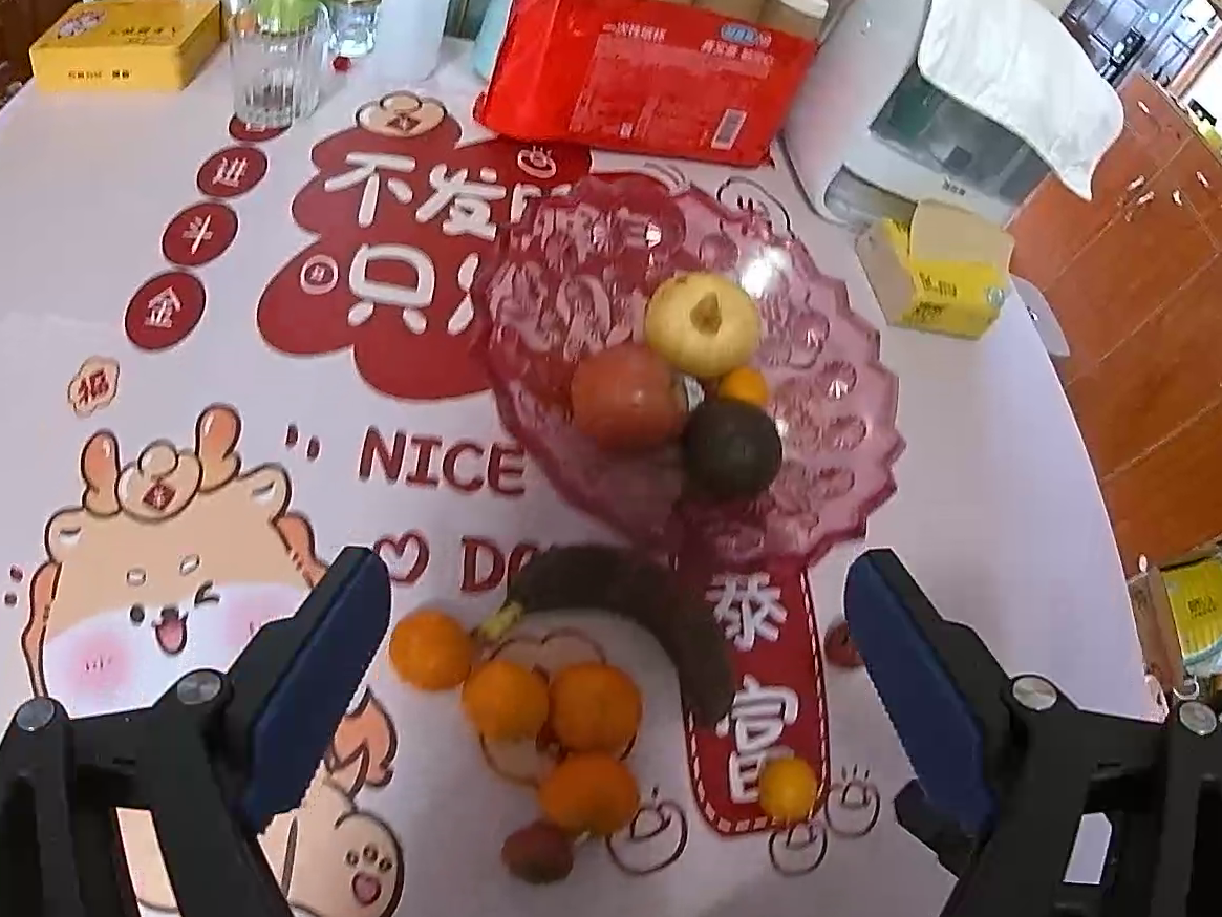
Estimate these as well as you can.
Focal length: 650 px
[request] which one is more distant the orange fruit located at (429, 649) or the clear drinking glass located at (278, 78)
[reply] the clear drinking glass
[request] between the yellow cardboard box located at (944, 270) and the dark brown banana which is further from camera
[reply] the yellow cardboard box
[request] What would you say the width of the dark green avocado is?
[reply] 54 mm
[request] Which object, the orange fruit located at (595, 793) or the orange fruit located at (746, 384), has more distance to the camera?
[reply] the orange fruit located at (746, 384)
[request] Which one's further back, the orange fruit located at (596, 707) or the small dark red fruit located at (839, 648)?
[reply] the small dark red fruit
